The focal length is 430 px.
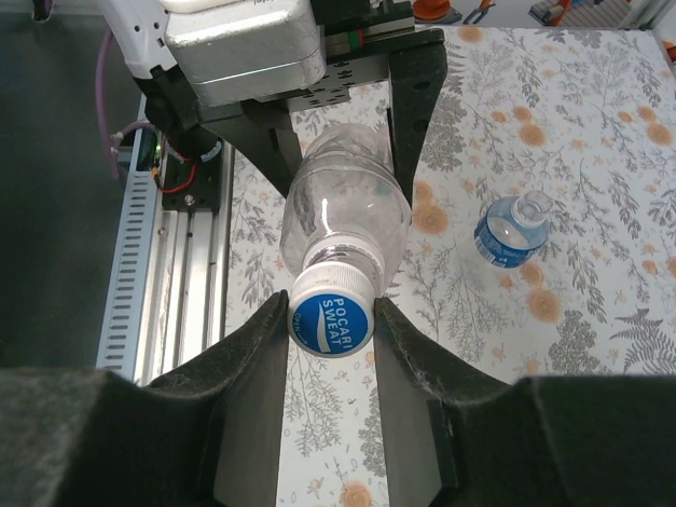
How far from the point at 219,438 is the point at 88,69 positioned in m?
0.719

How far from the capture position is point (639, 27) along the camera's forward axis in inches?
30.66

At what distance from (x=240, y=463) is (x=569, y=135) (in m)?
0.692

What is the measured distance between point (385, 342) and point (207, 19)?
9.9 centimetres

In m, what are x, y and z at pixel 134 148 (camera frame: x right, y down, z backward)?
(-0.274, -0.141, -0.565)

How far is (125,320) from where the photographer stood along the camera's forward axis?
47.2cm

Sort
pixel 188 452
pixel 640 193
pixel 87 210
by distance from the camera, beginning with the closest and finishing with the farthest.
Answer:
pixel 188 452 < pixel 87 210 < pixel 640 193

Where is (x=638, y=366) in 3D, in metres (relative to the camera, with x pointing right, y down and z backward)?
(0.350, 0.131, -0.490)

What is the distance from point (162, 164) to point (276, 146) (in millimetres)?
395

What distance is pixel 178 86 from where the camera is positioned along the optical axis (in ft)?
1.431

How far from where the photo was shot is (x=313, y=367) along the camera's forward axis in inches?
18.31

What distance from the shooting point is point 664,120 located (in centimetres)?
65.1

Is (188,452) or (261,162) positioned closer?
(188,452)

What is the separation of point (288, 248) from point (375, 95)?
504mm

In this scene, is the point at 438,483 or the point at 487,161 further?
the point at 487,161

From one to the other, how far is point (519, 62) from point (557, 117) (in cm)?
11.9

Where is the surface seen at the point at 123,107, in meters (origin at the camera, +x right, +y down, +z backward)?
(-0.302, -0.206, -0.591)

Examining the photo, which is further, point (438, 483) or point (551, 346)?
point (551, 346)

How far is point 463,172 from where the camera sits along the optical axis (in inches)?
23.00

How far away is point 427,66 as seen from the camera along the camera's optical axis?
0.165 meters

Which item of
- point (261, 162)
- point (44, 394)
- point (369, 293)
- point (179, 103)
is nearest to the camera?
point (44, 394)

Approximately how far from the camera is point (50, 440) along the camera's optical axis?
0.031 m

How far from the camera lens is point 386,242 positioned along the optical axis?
18.8 cm
